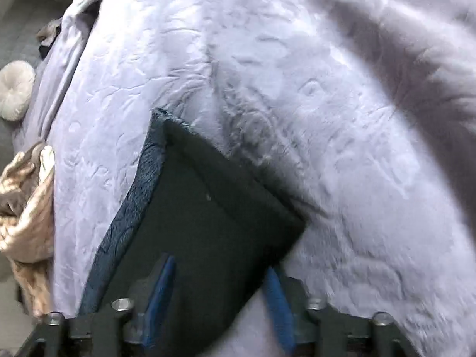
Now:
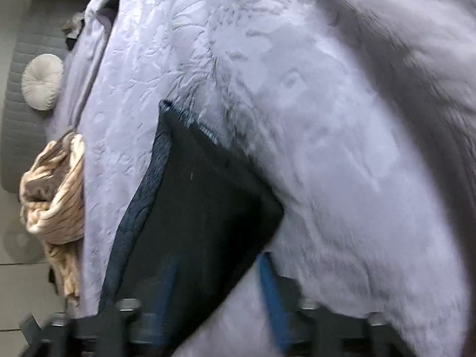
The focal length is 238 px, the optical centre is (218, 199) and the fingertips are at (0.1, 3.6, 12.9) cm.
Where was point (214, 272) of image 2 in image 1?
[218, 291]
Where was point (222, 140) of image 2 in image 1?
[220, 150]
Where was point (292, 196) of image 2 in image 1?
[318, 207]
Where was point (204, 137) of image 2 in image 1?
[206, 147]
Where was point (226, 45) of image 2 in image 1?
[232, 49]
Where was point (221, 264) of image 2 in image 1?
[227, 283]
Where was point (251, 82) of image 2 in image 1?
[267, 89]
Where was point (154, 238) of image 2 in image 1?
[143, 259]
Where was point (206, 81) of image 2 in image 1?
[202, 87]
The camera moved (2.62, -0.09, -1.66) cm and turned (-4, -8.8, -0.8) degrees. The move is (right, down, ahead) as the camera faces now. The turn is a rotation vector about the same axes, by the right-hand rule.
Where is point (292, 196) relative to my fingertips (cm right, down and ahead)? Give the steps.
Match in image 1: (318, 207)
Lens distortion: small
Without the rotation = (318, 207) rotated by (4, 8.8, 0.8) degrees = (364, 192)
Shift in x = 364 - 292 = 72 px
Pixels from centre = 364 - 218 = 146 px
Depth = (focal length * move right - pixels from centre * move ahead) / shift = (238 * 2.62 - 146 * (-1.66)) / 72 = (623.56 - (-242.36)) / 72 = 865.92 / 72 = 12.0 cm
Right of the camera: about 3.9 cm
Down from the camera: about -0.1 cm
From the fingertips = (right, down, depth) - fingertips = (3.9, -0.1, 12.0) - (0.1, 3.6, 12.9) = (3.8, -3.7, -0.9) cm
Would the fingertips close on that exact spot? no
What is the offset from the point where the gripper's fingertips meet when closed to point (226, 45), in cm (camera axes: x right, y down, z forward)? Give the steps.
Match in image 1: (232, 49)
Lens distortion: large, but it mostly cancels out here
Without the rotation = (232, 49) rotated by (4, 8.8, 0.8) degrees = (273, 21)
Shift in x = 273 - 226 = 47 px
Pixels from centre = 273 - 218 = 55 px
Depth = (focal length * move right - pixels from centre * move ahead) / shift = (238 * 2.62 - 55 * (-1.66)) / 47 = (623.56 - (-91.3)) / 47 = 714.86 / 47 = 15.2 cm
Right of the camera: about 0.6 cm
Down from the camera: about -11.6 cm
From the fingertips = (right, down, depth) - fingertips = (0.6, -11.6, 15.2) - (0.1, 3.6, 12.9) = (0.5, -15.2, 2.3) cm
Would the fingertips close on that exact spot? no
